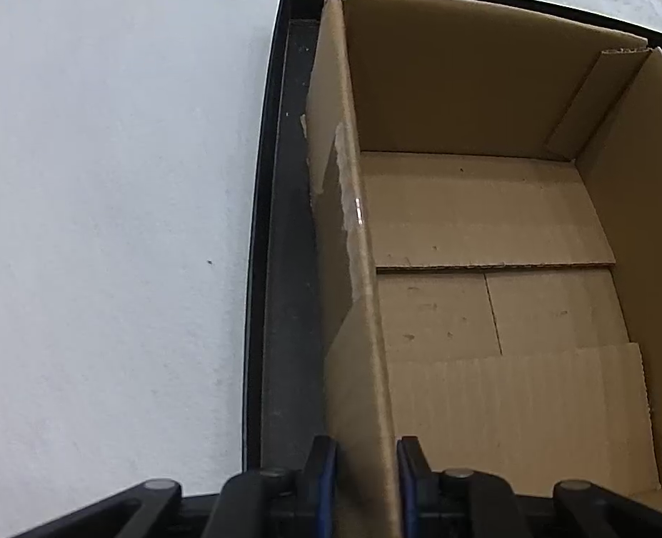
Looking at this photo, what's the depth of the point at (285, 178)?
Approx. 9.8 in.
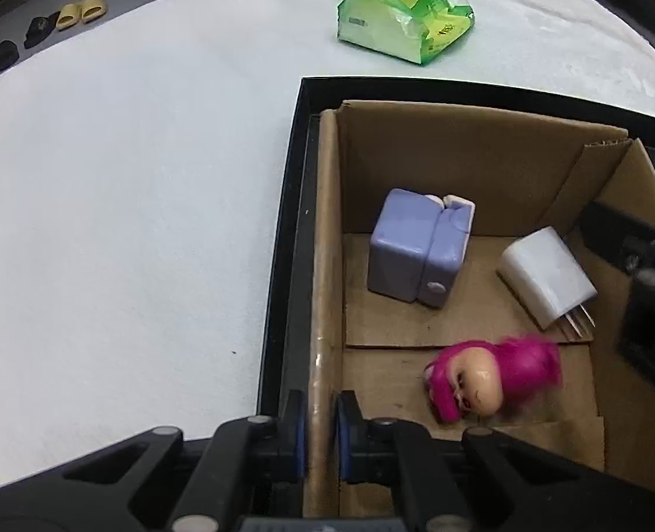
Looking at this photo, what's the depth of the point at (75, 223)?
Approx. 10.8 in.
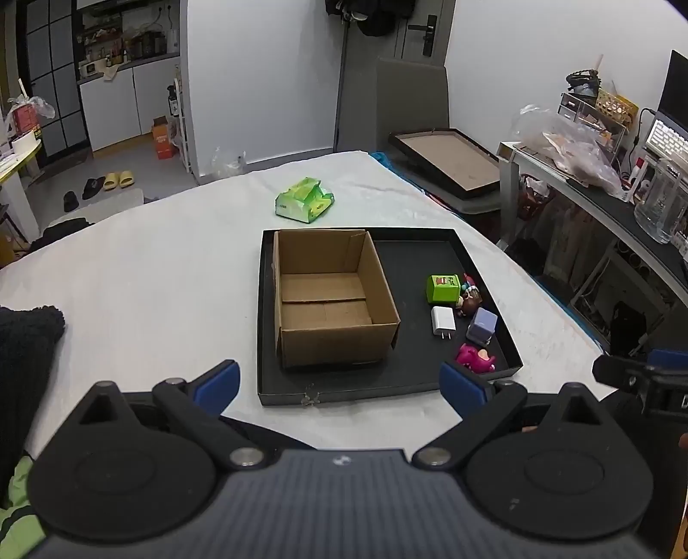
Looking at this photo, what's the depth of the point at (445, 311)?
Approx. 19.5 in.
